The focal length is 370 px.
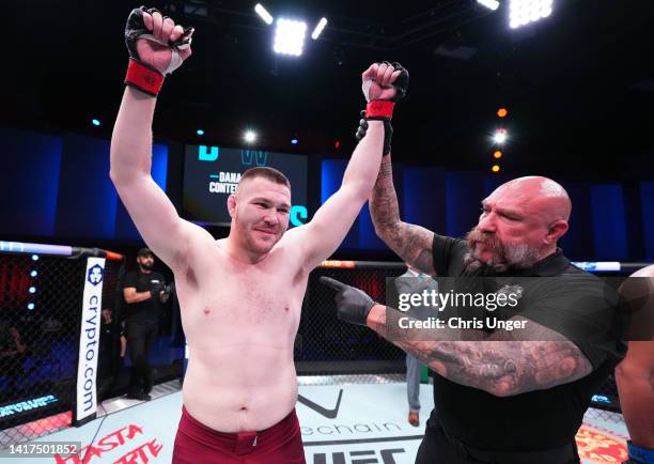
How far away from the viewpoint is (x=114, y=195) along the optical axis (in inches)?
342

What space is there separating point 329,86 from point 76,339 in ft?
24.0

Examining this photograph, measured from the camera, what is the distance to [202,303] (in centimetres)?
153

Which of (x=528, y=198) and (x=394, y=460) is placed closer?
(x=528, y=198)

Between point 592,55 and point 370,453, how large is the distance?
26.2ft

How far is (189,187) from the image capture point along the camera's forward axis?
8.07m

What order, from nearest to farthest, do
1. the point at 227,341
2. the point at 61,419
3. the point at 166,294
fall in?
the point at 227,341 < the point at 61,419 < the point at 166,294

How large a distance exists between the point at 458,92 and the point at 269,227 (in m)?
8.63

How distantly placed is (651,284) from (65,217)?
9.59 metres

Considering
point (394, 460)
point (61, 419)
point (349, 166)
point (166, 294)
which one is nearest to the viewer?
point (349, 166)

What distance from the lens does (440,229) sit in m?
9.83

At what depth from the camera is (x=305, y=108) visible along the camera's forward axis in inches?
372

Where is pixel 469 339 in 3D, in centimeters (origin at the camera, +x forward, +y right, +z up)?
(164, 64, -48)

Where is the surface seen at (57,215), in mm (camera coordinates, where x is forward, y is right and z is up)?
(7910, -5824, 358)

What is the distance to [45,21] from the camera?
6.62 meters

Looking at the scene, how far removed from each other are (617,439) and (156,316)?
5.34m

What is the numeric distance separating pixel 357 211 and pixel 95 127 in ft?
28.9

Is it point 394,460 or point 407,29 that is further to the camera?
point 407,29

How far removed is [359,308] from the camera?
1479mm

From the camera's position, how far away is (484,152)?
33.7 feet

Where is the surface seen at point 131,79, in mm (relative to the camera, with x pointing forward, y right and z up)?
(1276, -679, 530)

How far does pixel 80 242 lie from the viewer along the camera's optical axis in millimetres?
8172

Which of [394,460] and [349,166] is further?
[394,460]
